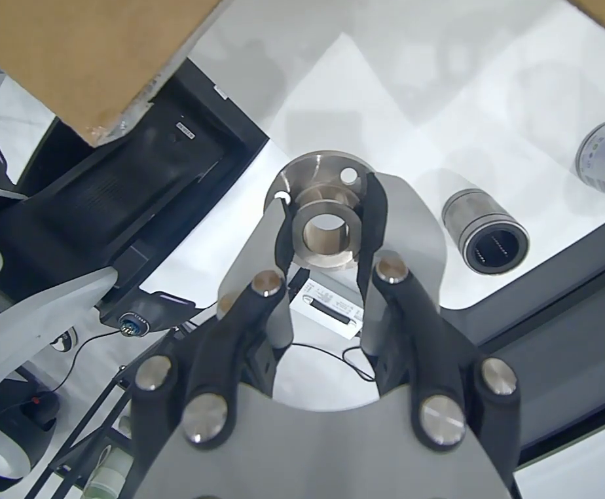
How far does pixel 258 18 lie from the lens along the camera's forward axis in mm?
237

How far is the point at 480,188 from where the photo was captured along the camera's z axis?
27.7 cm

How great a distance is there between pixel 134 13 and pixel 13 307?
331mm

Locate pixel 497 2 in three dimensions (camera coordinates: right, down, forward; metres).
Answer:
(0.150, -0.190, 0.198)

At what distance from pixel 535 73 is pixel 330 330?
1.040 metres

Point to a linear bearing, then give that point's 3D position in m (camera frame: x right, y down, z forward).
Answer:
(486, 234), at (0.140, -0.010, 0.229)

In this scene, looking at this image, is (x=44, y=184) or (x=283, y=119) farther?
(x=44, y=184)

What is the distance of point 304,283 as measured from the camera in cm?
103.4

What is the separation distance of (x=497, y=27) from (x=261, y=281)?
0.272 meters

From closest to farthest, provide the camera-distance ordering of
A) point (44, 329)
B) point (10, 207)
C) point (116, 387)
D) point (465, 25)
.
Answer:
point (465, 25), point (44, 329), point (10, 207), point (116, 387)

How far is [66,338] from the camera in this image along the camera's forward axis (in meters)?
1.311

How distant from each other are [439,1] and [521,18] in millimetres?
68

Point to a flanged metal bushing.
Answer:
(320, 228)

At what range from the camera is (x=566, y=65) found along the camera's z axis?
0.686ft

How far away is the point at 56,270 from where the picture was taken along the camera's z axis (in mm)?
551

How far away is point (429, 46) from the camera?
0.735 ft

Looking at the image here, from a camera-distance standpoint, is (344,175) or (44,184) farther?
(44,184)

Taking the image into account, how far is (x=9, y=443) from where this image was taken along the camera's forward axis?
1307 millimetres

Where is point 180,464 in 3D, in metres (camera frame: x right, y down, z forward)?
(-0.021, 0.037, 0.060)
